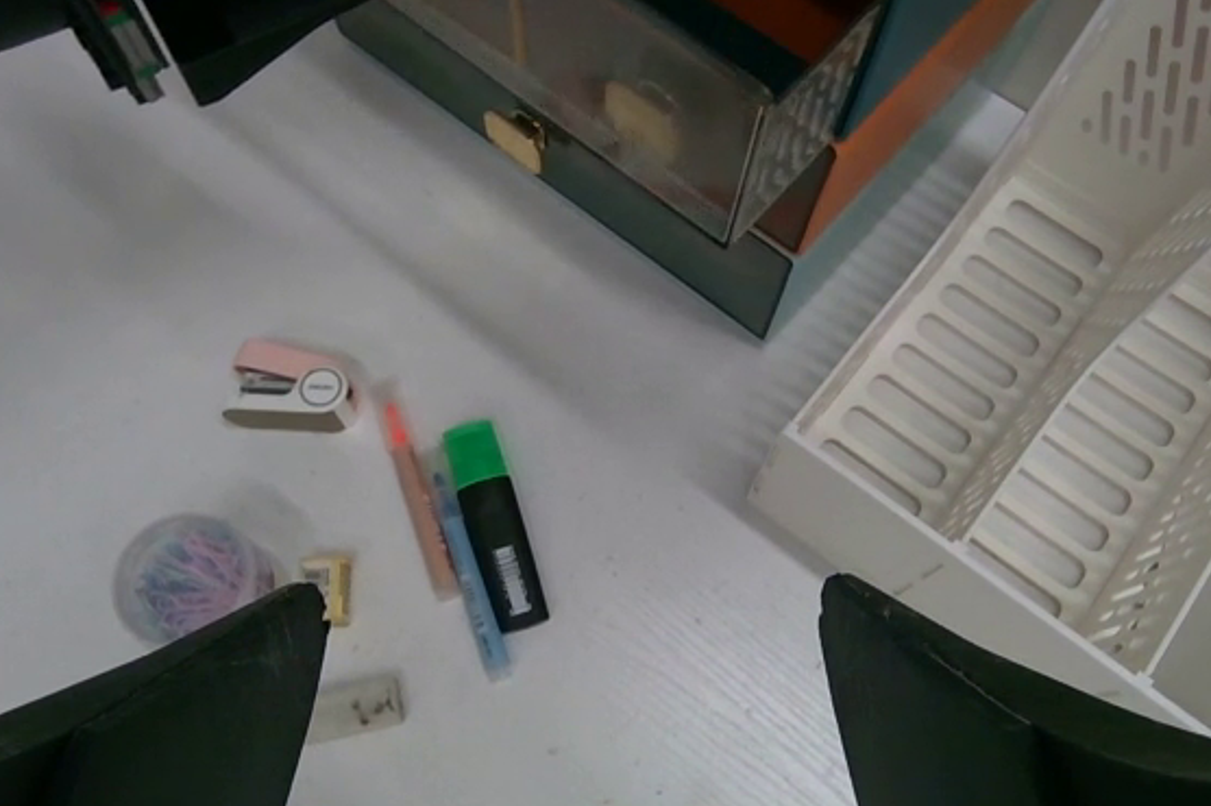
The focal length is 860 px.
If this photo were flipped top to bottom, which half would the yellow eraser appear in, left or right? left
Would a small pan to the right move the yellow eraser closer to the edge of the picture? yes
